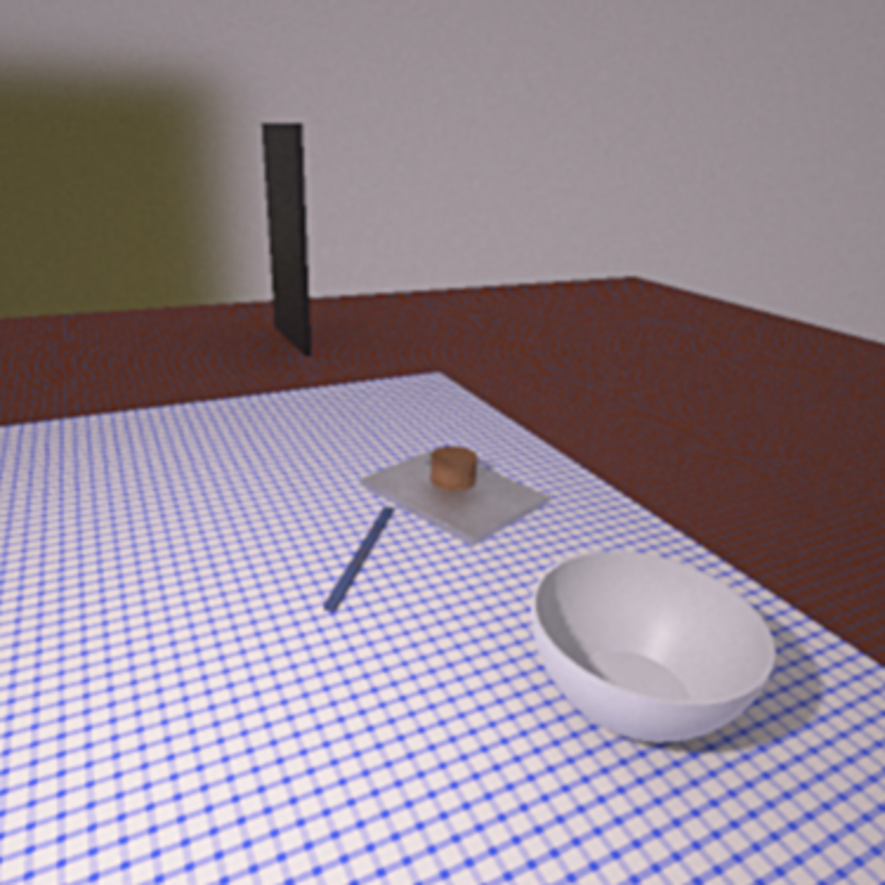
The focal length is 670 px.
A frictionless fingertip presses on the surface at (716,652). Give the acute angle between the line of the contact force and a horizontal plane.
32°
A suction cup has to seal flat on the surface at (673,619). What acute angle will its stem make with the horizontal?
31°
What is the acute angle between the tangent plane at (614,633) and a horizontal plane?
48°
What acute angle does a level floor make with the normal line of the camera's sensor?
24°
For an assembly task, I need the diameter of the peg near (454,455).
5.3 centimetres
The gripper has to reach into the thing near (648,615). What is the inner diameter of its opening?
15.4 centimetres
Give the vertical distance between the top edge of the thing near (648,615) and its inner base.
6.9 centimetres
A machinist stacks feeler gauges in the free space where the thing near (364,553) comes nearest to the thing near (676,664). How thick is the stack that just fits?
17.0 centimetres
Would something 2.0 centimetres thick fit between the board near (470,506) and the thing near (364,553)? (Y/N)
N
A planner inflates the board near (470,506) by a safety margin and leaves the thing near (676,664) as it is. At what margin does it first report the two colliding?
14.3 centimetres
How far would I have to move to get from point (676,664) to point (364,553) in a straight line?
28.4 centimetres
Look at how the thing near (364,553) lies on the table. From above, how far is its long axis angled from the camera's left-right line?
77°
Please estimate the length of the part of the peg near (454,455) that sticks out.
3.1 centimetres
